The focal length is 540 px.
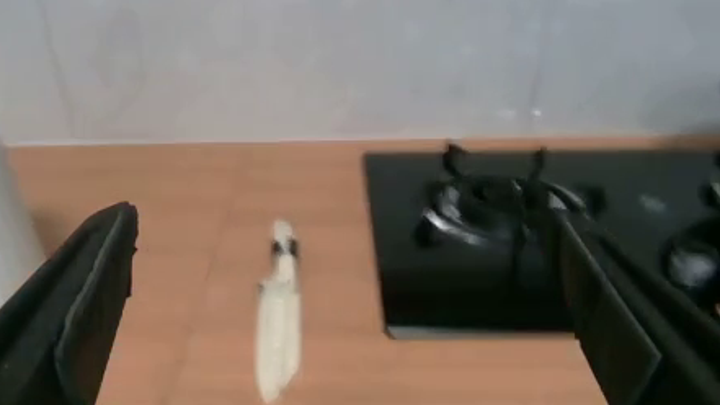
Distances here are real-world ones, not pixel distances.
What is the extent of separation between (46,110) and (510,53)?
80.3 cm

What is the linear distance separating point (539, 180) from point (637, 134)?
326mm

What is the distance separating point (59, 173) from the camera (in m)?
0.804

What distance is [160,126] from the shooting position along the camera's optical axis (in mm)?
930

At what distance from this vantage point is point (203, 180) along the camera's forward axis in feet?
2.614

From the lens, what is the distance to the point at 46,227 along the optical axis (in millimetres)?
654

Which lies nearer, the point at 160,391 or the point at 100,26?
the point at 160,391

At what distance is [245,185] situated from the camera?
0.786 meters

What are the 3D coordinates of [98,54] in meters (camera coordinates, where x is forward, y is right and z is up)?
(0.860, -0.437, 0.247)

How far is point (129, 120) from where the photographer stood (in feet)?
3.022

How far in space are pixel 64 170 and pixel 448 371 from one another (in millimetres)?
682

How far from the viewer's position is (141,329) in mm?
504

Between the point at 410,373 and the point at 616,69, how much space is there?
2.289ft

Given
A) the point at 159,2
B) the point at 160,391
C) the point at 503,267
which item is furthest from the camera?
the point at 159,2

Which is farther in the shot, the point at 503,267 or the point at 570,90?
the point at 570,90

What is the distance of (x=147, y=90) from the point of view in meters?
0.895

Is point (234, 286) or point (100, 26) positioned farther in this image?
point (100, 26)

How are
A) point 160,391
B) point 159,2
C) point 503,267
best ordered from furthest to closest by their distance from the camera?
point 159,2, point 503,267, point 160,391

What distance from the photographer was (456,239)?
0.661 meters

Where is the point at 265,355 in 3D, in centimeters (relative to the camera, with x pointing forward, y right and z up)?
(47.2, -8.7, -14.0)

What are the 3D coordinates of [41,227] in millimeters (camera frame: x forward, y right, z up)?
(652, -416, -33)

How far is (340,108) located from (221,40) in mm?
228

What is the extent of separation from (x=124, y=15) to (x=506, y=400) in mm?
782
